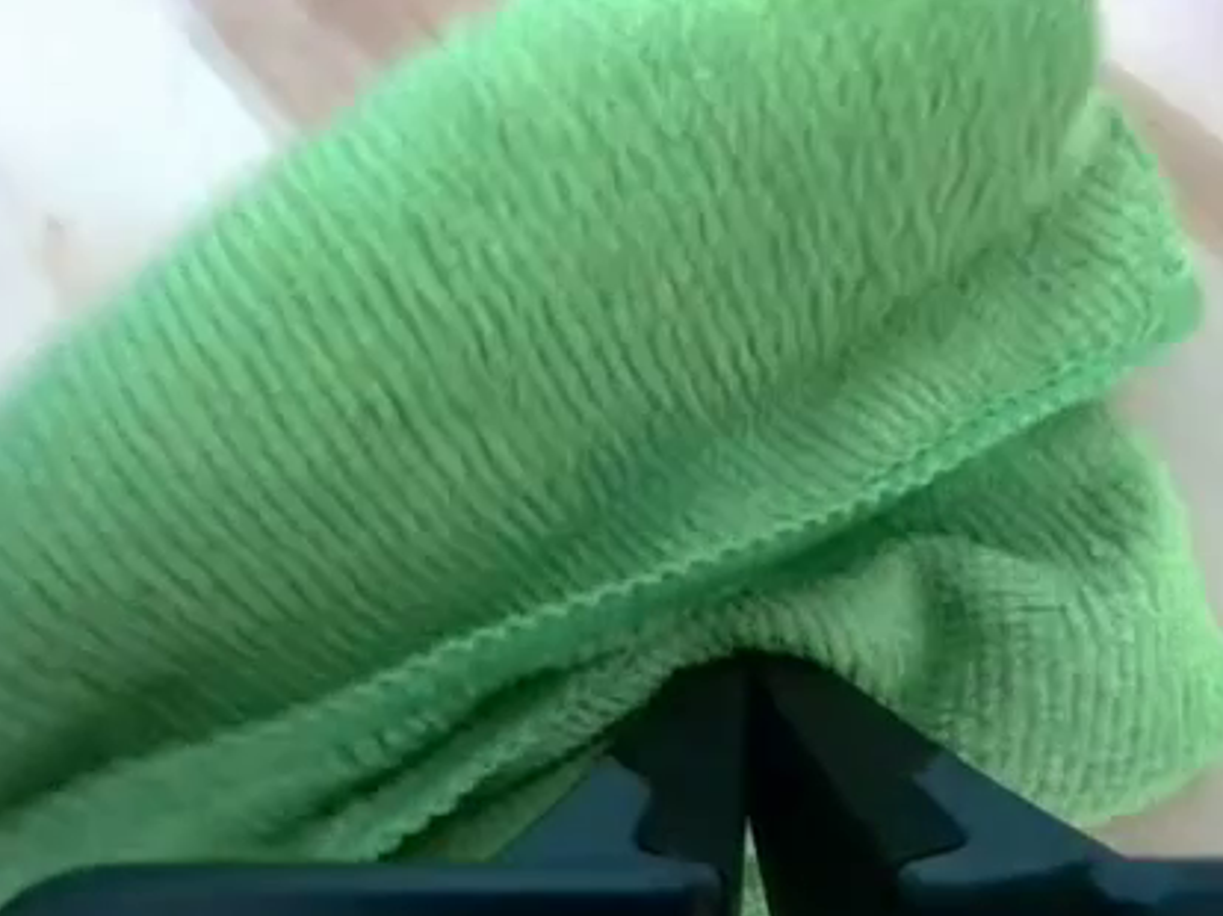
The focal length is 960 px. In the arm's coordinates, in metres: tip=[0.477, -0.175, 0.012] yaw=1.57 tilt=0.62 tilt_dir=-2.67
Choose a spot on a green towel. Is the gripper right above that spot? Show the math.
Green towel: pixel (589, 397)
Going straight down, the gripper lands at: (755, 676)
Error right in the picture ≈ -0.006 m
Error up in the picture ≈ 0.024 m
Picture right, in the arm's axes = (cos(yaw), sin(yaw)) = (cos(1.57), sin(1.57)) = (0.001, 1.000)
Picture up, in the arm's axes = (-sin(yaw), cos(yaw)) = (-1.000, 0.001)
Move = error right · picture right + error up · picture up = -0.006 · (0.001, 1.000) + 0.024 · (-1.000, 0.001) = (-0.024, -0.006) m
Goal = tip + move = (0.477, -0.175) + (-0.024, -0.006) = (0.453, -0.181) m
Length of the move = √((-0.024)² + (-0.006)²) = 0.025 m
Lined up (within 0.02 m)? 0.025 ≥ 0.02, so no
